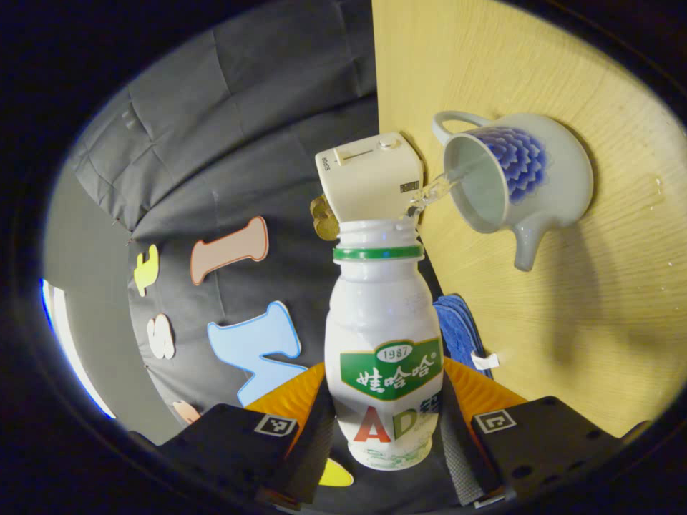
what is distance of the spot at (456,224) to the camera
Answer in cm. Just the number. 28.2
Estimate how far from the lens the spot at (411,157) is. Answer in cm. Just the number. 28.9
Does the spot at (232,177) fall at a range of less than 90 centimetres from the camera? yep
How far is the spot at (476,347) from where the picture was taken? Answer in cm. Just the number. 30.3
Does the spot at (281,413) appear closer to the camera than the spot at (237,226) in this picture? yep
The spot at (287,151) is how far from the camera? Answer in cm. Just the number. 47.8
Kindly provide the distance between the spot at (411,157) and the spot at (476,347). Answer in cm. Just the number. 35.8
